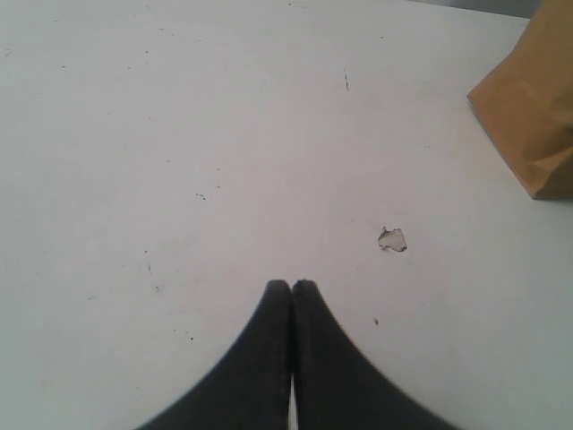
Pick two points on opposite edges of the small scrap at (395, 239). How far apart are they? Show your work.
Actual size ≈ 1.9 cm
Edges: (379, 237), (405, 241)
Apparent size = √((405 - 379)² + (241 - 237)²) = 26 px
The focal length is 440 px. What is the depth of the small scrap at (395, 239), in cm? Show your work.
Depth = focal length × actual size / apparent size = 440 × 1.9 / 26 = 32.2 cm
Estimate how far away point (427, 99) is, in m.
0.463
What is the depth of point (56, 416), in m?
0.209
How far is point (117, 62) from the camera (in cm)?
43.6
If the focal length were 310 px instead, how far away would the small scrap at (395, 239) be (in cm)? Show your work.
Depth = focal length × actual size / apparent size = 310 × 1.9 / 26 = 22.7 cm
